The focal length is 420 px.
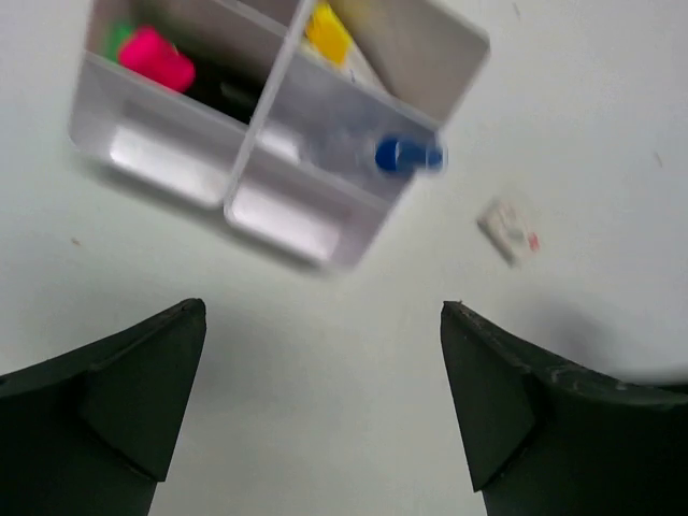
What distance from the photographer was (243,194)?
32.7 centimetres

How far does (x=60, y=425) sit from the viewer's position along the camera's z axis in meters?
0.073

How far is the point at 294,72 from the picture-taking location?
249mm

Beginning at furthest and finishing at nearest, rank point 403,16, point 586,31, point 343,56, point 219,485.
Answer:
point 586,31, point 219,485, point 343,56, point 403,16

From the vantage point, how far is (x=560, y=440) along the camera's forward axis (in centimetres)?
6.8

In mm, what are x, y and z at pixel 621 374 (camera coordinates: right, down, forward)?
(297, 117, 433)

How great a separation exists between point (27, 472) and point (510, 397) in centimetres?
8.9

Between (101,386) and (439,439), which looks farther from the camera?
(439,439)

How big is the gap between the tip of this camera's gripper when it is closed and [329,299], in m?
0.205

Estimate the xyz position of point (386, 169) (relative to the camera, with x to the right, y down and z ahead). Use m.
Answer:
(0.030, -0.055, 0.251)

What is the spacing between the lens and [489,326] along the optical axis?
0.377ft

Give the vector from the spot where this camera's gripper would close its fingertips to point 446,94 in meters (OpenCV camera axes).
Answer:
(0.070, -0.115, 0.096)

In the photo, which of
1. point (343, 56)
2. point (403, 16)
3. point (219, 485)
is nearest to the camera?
point (403, 16)

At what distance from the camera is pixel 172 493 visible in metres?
0.339

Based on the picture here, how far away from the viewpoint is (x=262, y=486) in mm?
356

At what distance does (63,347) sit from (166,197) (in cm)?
13.5

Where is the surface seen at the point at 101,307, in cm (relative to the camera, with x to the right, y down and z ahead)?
(-17.6, 3.4, 31.4)

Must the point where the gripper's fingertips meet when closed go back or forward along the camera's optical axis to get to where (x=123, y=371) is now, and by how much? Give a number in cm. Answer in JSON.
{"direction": "back", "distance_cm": 5.5}

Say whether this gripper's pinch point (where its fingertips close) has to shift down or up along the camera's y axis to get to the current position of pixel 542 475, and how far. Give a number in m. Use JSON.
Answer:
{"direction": "down", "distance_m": 0.021}

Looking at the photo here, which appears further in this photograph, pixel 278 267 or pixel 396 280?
pixel 396 280

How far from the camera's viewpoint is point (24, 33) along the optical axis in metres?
0.287

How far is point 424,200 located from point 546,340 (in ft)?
0.614

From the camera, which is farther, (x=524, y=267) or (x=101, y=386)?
(x=524, y=267)

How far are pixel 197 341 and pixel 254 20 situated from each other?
0.170m

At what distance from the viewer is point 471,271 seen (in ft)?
1.251

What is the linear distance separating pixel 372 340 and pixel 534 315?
16.3cm

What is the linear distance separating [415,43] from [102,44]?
179 mm
